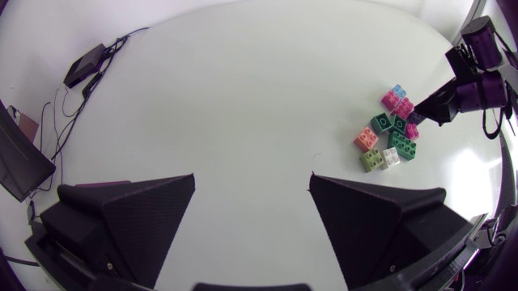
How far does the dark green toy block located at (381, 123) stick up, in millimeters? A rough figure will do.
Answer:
I'd say 22 millimeters.
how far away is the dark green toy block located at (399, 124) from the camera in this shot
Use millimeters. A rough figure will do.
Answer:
Estimated at 270 millimeters.
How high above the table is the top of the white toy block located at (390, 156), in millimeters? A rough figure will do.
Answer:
It reaches 22 millimeters.
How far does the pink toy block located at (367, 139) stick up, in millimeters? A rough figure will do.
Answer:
It stands 22 millimeters high.
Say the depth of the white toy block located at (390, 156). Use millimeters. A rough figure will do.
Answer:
The camera is 246 millimeters from the white toy block located at (390, 156).
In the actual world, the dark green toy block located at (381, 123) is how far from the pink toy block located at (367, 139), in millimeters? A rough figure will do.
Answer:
That's roughly 49 millimeters.
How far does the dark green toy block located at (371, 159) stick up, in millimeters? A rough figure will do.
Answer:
Its top is 21 millimeters up.
